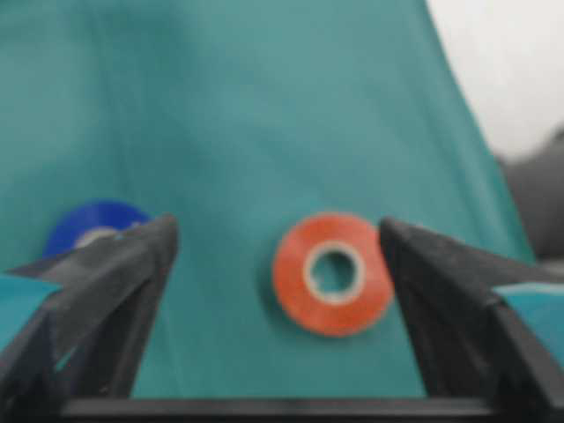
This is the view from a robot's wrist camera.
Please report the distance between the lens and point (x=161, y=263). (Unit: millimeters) 150
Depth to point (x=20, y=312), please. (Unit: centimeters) 9.3
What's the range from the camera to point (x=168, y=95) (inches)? 15.4
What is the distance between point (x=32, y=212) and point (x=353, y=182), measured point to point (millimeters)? 217
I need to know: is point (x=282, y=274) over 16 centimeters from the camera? Yes
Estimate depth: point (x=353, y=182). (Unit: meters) 0.380
